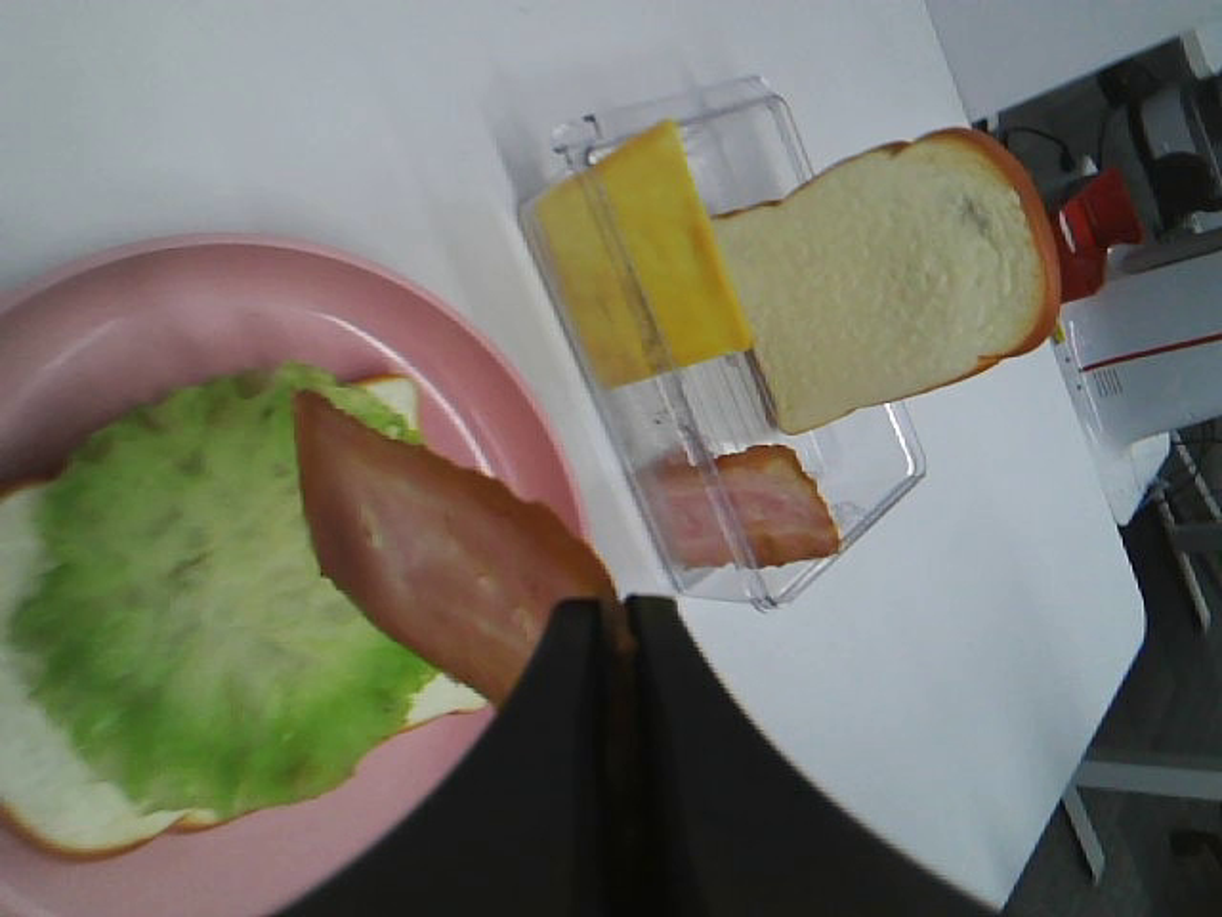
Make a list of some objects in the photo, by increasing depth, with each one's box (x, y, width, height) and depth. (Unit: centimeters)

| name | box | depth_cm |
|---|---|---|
| white bread slice | [0, 376, 485, 480] | 21.7 |
| green lettuce leaf | [8, 365, 427, 453] | 23.8 |
| pink plate | [0, 237, 584, 680] | 25.1 |
| yellow cheese slice | [537, 120, 213, 268] | 33.4 |
| white bread slice | [714, 128, 346, 306] | 38.3 |
| clear plastic container | [521, 76, 403, 533] | 43.1 |

